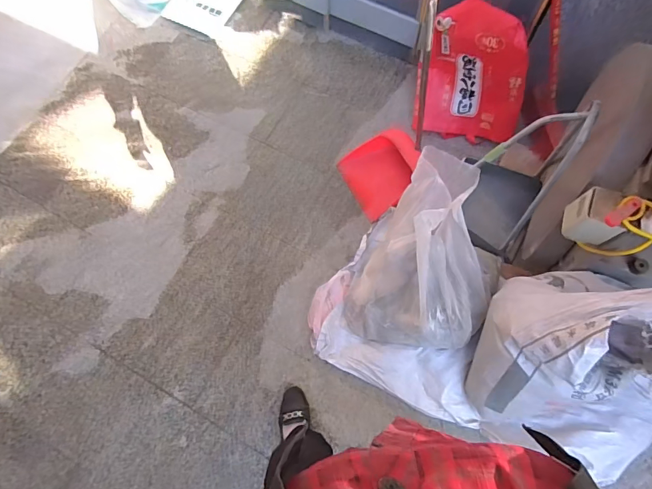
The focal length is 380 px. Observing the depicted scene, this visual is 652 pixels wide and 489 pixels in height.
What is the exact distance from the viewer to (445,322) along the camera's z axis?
0.992 meters

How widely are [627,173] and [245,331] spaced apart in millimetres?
1096

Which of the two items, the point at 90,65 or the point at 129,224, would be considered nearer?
the point at 129,224

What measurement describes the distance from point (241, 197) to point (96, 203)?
0.535m

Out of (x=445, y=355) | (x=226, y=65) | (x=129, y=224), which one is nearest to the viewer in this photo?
(x=445, y=355)

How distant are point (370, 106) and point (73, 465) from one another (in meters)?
1.560

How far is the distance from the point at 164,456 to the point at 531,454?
121.3 cm

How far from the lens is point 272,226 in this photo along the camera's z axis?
1.362m

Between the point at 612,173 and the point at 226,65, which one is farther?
the point at 226,65

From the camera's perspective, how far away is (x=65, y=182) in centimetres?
144.4

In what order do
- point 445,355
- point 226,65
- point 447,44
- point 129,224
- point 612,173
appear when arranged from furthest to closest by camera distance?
point 226,65 → point 129,224 → point 447,44 → point 445,355 → point 612,173

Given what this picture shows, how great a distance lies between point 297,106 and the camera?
4.956ft

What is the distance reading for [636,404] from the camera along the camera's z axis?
3.364 feet

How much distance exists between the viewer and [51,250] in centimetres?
137.2

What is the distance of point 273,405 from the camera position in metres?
1.185

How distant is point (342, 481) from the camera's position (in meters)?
0.249

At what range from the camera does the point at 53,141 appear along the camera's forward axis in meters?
1.528

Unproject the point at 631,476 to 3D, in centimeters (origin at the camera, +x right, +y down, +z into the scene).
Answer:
(89.6, 68.2, 109.7)

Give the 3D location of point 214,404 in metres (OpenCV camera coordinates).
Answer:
(-0.345, 0.500, 1.199)

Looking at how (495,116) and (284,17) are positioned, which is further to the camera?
(284,17)

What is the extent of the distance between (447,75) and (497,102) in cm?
19.1

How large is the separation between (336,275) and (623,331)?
2.433ft

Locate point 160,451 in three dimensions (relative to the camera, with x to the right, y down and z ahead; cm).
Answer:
(-50.1, 63.2, 116.9)
